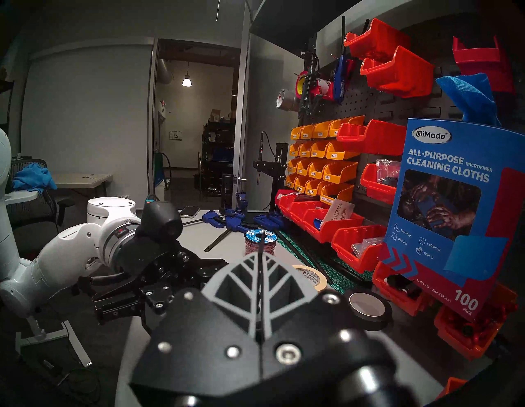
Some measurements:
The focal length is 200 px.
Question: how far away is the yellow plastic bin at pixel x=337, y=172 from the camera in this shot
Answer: 68 centimetres.

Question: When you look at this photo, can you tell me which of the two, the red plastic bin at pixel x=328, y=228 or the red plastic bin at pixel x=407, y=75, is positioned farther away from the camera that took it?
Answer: The red plastic bin at pixel x=328, y=228.

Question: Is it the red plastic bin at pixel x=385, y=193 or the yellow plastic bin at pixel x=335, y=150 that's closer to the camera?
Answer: The red plastic bin.

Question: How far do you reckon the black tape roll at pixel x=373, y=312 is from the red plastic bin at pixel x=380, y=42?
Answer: 61 centimetres.

